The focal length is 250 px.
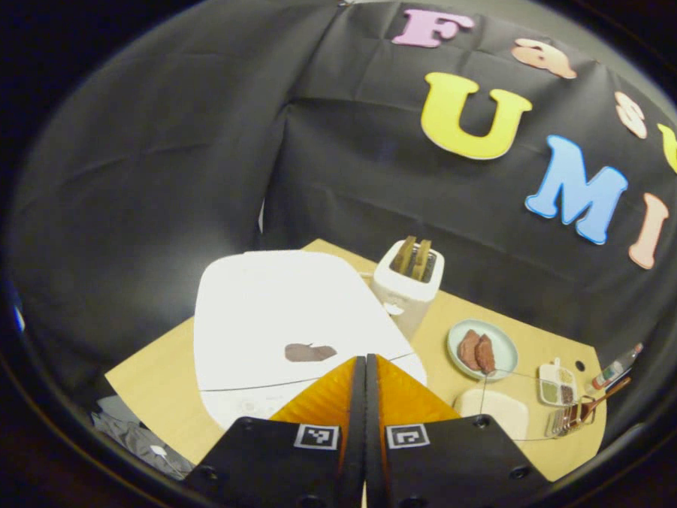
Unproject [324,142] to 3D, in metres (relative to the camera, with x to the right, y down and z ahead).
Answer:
(-0.062, -0.468, 0.801)

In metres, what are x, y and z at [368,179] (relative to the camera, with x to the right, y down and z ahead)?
(0.100, -0.291, 0.789)

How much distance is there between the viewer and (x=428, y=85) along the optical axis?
21.90 inches

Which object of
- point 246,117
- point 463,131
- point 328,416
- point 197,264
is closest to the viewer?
point 328,416

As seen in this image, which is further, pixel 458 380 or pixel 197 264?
pixel 197 264

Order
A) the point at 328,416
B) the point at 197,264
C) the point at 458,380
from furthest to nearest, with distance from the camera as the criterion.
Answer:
the point at 197,264
the point at 458,380
the point at 328,416

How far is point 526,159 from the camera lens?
1.696 ft

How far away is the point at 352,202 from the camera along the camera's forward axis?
852mm

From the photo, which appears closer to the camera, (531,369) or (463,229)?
(531,369)

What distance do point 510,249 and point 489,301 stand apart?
24.9cm

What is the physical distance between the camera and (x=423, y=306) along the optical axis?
448mm

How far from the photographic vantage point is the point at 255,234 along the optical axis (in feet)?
3.555

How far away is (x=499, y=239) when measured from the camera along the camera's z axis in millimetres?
660

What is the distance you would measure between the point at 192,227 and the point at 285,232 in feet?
1.386

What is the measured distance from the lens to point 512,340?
496 mm

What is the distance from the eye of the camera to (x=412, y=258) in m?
0.537

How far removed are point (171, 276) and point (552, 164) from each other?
1396mm

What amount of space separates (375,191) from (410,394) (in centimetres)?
78.0

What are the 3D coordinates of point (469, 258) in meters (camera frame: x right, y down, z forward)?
(0.447, 0.016, 0.735)

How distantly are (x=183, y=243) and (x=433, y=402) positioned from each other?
2.992 ft

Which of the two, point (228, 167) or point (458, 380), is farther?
point (228, 167)

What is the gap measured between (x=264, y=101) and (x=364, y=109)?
0.384 meters

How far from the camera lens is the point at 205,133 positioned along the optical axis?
61.0 centimetres
